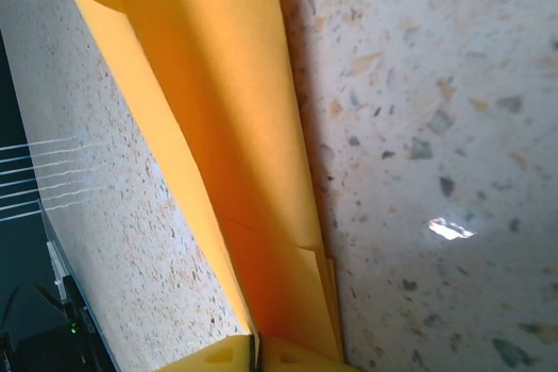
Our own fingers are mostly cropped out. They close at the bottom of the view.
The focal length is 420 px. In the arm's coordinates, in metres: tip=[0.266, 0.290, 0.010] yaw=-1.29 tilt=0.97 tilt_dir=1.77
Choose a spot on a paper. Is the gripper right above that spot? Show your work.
Paper: pixel (183, 18)
Going straight down, the gripper lands at: (282, 346)
Gap right in the picture ≈ -0.017 m
Gap up in the picture ≈ 0.071 m
Picture right, in the arm's axes = (cos(yaw), sin(yaw)) = (cos(-1.29), sin(-1.29)) = (0.277, -0.961)
Picture up, in the arm's axes = (-sin(yaw), cos(yaw)) = (0.961, 0.277)
Move = gap right * picture right + gap up * picture up = -0.017 * (0.277, -0.961) + 0.071 * (0.961, 0.277) = (0.064, 0.036) m
Target = tip + move = (0.266, 0.290) + (0.064, 0.036) = (0.330, 0.326) m
Distance to move = sqrt(0.064^2 + 0.036^2) = 0.073 m
Lined up (within 0.02 m)? 0.073 >= 0.02, so no
